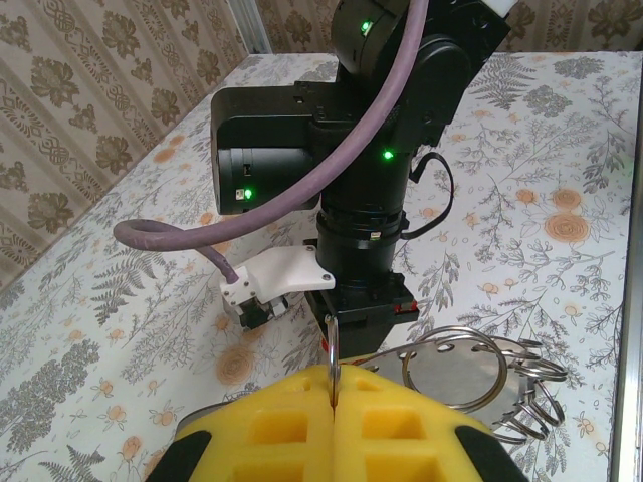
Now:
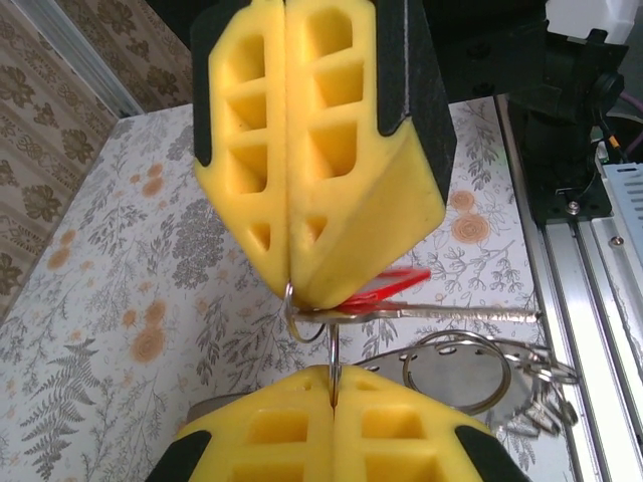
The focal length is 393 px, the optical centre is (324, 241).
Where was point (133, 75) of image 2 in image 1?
[274, 17]
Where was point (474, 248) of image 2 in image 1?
[565, 247]
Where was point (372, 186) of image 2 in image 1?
moved
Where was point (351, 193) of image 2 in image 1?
out of view
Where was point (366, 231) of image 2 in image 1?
moved
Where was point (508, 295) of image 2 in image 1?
[589, 302]
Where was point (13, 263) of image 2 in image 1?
[128, 149]
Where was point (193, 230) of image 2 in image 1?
hidden
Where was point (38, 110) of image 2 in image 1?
[187, 25]
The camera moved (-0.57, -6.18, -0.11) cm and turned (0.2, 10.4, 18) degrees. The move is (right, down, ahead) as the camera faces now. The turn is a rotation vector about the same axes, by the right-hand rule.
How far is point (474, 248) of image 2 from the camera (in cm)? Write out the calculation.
Same point in image 1: (565, 247)
Lens distortion: small
Corrected for the turn = (565, 247) rotated by (-0.2, -10.4, -18) degrees = (468, 190)
Shift in y = 190 - 248 = -58 px
Pixels from centre = 190 - 241 = -51 px
Depth = (focal length * move down - pixels from centre * move ahead) / shift = (393 * (-6.18) - (-51) * (-0.11)) / (-58) = (-2428.74 - 5.61) / (-58) = -2434.35 / (-58) = 42.0 cm
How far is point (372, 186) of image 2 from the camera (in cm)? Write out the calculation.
Same point in image 1: it moved, so can't triangulate
Depth: about 7.0 cm
